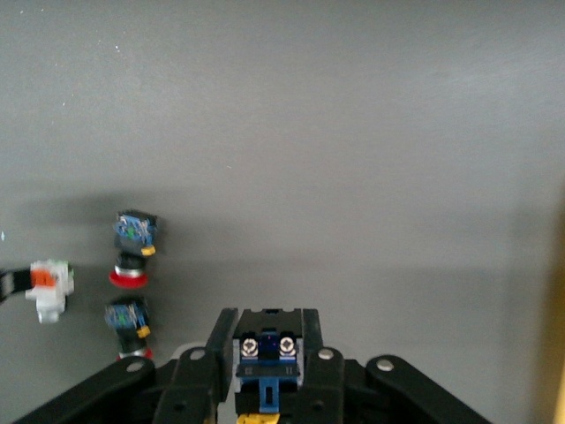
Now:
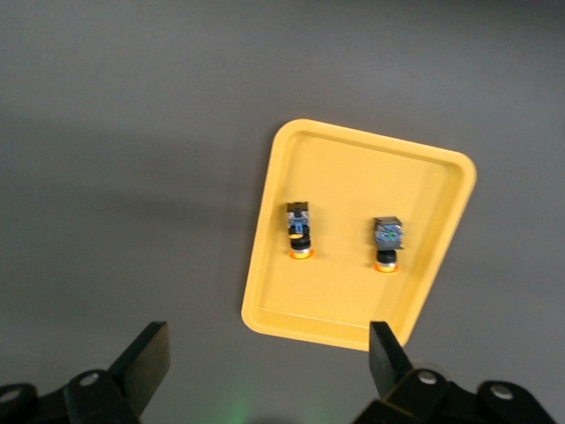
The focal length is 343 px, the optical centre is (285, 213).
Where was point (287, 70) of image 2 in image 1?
out of view
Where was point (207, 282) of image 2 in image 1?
[482, 397]
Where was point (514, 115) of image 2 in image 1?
out of view
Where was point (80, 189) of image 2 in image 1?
[308, 298]
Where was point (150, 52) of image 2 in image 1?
[399, 110]
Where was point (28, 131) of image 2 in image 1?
[244, 237]
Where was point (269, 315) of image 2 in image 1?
out of view
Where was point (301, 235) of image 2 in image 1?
out of view
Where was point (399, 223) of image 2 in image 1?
out of view
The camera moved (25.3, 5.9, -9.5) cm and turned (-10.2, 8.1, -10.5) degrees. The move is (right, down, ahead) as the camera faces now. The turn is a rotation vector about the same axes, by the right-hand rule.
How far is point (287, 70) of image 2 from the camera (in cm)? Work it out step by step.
Same point in image 1: out of view, so can't triangulate
Depth by eye ~ 42.3 cm
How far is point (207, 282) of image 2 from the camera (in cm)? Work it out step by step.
Same point in image 1: (482, 397)
Lens distortion: small
Corrected for the turn = (482, 397) rotated by (10.2, -8.1, 10.5) degrees = (384, 340)
Disparity in x = 384 - 207 = 177 px
Pixels from centre = 384 - 285 = 99 px
Depth = (focal length * move right - pixels from centre * move ahead) / disparity = (343 * 25.3 - 99 * (-9.5)) / 177 = (8677.9 - (-940.5)) / 177 = 9618.4 / 177 = 54.3 cm
